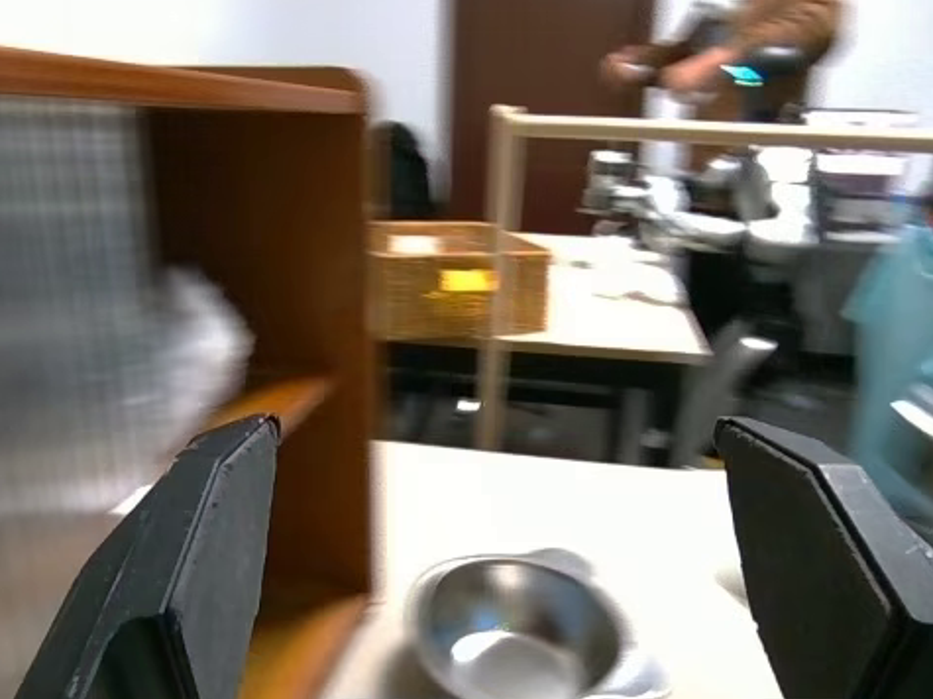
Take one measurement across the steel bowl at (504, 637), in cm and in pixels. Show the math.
Actual size ≈ 12.1 cm
Endpoints: (415, 645), (630, 627)
Size in the image = √((630 - 415)² + (645 - 627)²) = 216 px
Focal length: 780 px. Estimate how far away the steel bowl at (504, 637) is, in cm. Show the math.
Distance from the camera = focal length · actual size / size in the image = 780 · 12.1 / 216 = 43.7 cm
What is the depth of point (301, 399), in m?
0.412
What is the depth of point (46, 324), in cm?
21.3
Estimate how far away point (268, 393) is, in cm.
40.8
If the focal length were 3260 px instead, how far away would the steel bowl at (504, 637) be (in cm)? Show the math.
Distance from the camera = focal length · actual size / size in the image = 3260 · 12.1 / 216 = 182.6 cm
